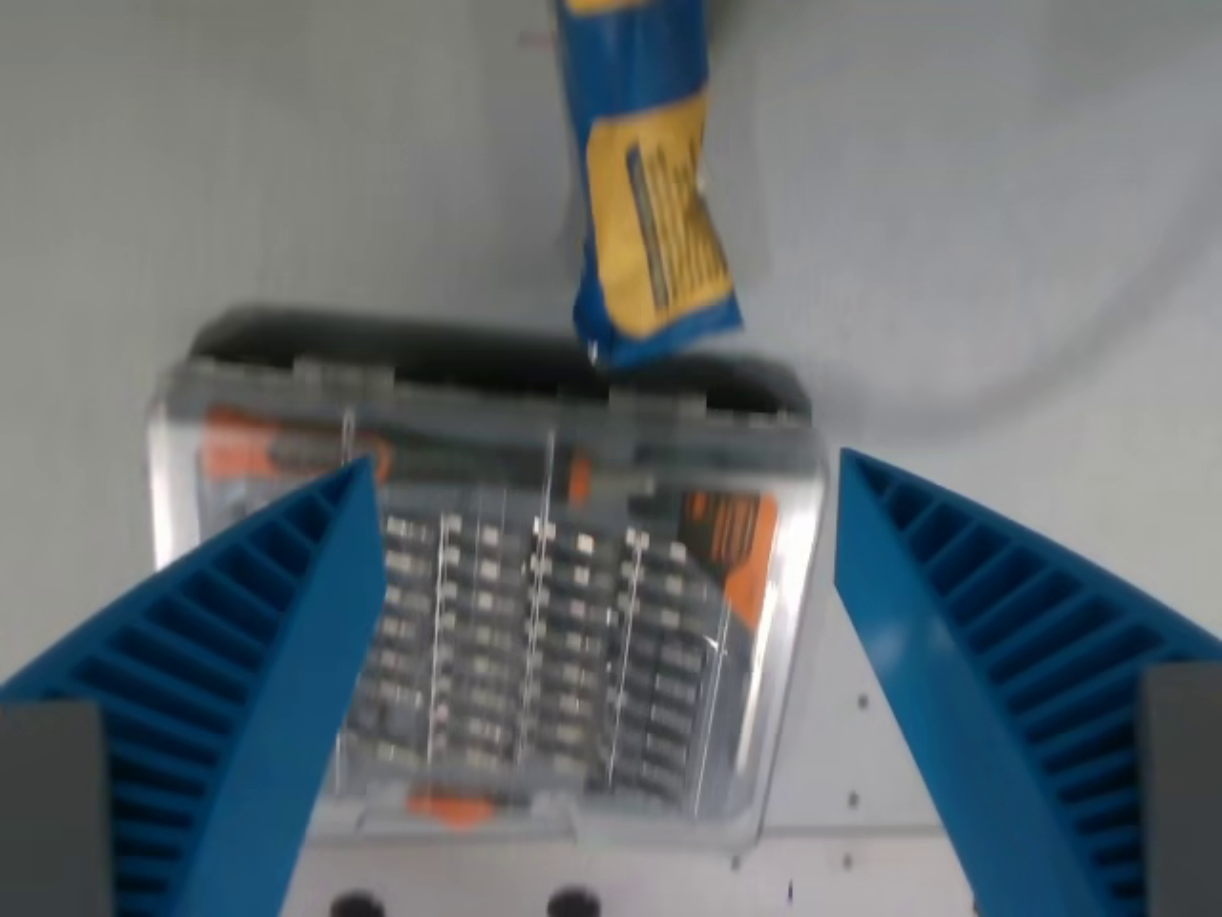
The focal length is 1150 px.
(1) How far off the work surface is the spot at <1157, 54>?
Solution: 0.0 cm
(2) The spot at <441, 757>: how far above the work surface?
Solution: 2.0 cm
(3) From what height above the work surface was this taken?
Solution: 29.0 cm
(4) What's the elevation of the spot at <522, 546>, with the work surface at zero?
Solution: 1.9 cm
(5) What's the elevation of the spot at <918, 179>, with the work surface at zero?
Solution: 0.0 cm
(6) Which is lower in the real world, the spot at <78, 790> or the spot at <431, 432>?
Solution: the spot at <431, 432>
